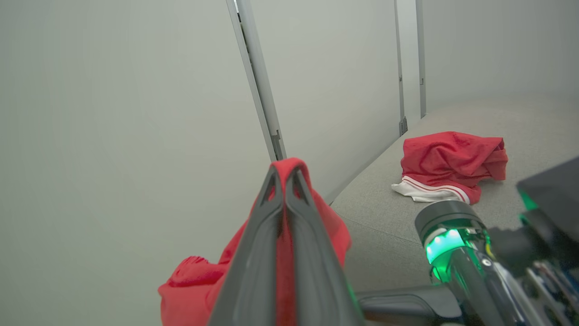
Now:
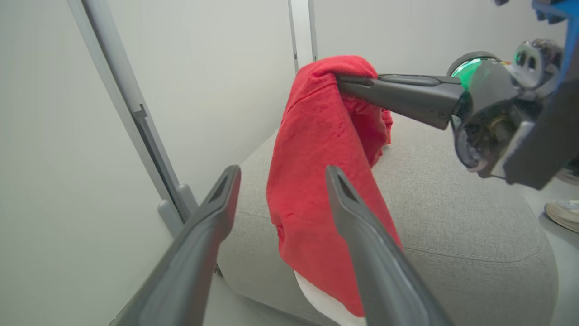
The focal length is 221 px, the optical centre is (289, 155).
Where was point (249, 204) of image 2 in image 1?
[360, 216]
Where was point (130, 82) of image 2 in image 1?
[273, 114]
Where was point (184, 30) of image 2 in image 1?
[309, 70]
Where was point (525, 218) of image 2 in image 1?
out of view
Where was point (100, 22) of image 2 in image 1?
[260, 74]
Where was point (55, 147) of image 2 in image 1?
[230, 158]
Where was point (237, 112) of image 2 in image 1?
[343, 134]
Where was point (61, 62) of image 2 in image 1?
[238, 103]
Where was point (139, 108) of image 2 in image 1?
[276, 133]
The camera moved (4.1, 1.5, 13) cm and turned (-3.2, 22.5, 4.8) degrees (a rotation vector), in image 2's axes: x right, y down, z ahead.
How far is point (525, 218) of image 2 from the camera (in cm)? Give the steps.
In image 1: out of view, so can't triangulate
Estimated depth ~ 27.4 cm
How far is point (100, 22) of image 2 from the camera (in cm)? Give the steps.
In image 1: (260, 74)
Lens distortion: too large to triangulate
Estimated depth ~ 45.2 cm
